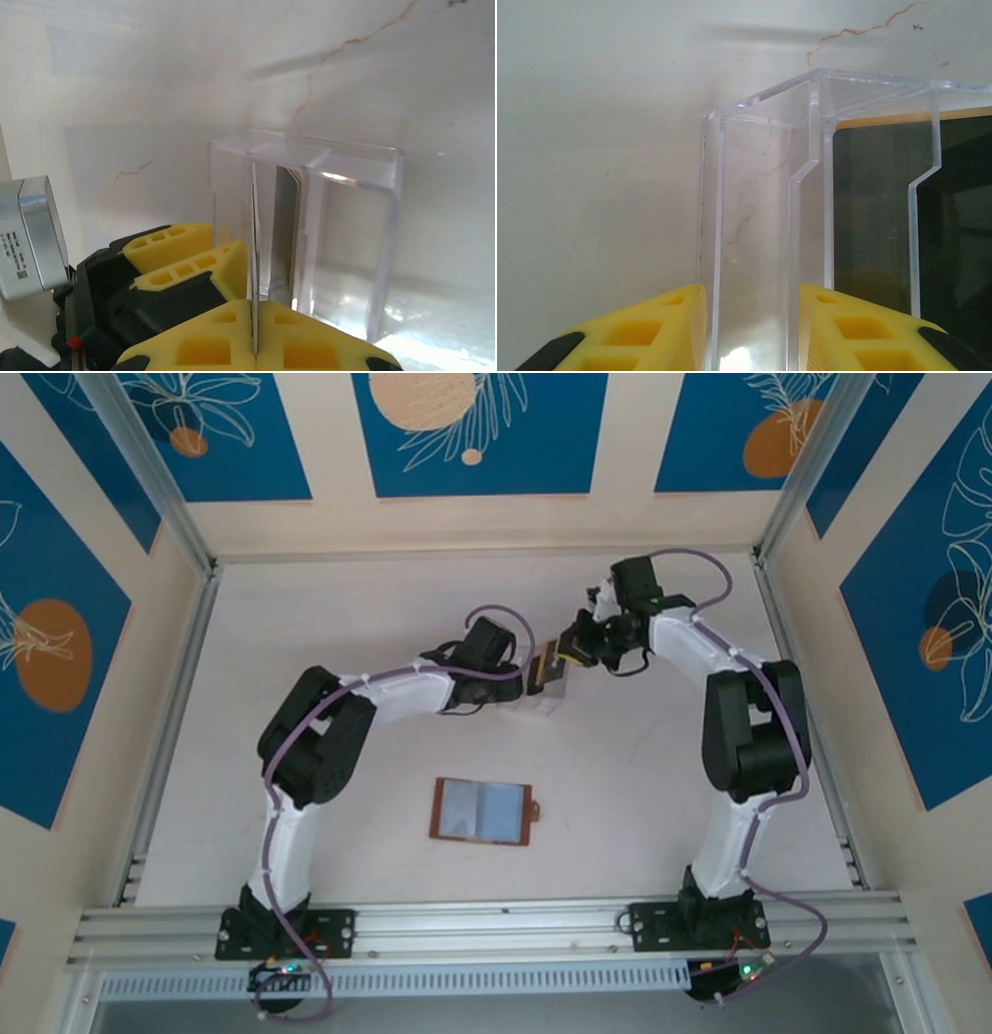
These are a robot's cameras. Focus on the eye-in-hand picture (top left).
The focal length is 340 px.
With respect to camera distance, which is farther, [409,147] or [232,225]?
[232,225]

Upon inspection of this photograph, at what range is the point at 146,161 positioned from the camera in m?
0.298

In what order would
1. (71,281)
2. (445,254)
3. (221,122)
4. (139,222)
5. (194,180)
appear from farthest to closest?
(139,222) > (194,180) > (221,122) > (71,281) > (445,254)

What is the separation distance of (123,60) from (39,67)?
8.58 inches

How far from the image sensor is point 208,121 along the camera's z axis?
234mm

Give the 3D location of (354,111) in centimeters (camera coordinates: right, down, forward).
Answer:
(5.1, -3.5, 16.2)

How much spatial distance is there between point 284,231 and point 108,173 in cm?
23.0

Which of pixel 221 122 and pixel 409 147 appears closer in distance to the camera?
pixel 409 147

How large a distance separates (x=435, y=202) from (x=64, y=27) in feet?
1.294

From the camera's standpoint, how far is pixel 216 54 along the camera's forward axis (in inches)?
8.61

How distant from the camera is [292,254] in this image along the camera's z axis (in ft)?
0.648

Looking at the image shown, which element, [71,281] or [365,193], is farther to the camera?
[71,281]

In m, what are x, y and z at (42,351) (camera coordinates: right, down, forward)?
(-0.093, 0.076, 0.155)

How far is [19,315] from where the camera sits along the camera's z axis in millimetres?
153

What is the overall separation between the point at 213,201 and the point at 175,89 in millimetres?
88

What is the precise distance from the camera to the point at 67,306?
0.556ft

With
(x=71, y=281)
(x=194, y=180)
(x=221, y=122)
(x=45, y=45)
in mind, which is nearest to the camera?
(x=71, y=281)

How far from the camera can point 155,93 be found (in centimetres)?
27.2

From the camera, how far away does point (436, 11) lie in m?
0.133

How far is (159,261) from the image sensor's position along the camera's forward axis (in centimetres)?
20.2

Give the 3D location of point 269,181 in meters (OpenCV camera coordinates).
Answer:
(0.013, -0.002, 0.200)

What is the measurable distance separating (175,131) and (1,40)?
1.510 feet

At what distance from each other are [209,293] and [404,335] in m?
0.098
